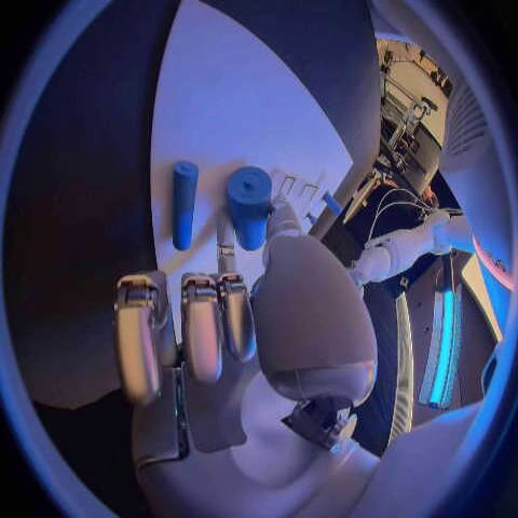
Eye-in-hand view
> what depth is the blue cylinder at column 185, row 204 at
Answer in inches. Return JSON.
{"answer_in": 3.0}
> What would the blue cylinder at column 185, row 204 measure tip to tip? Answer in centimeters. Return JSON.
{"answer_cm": 4.9}
